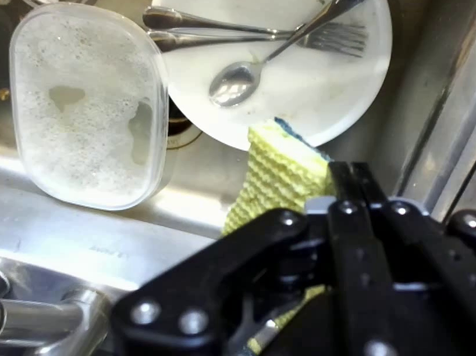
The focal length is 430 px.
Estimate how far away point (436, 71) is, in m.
0.30
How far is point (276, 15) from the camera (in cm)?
38.8
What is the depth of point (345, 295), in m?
0.08
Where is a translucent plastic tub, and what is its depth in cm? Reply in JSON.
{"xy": [89, 92], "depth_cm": 40.5}
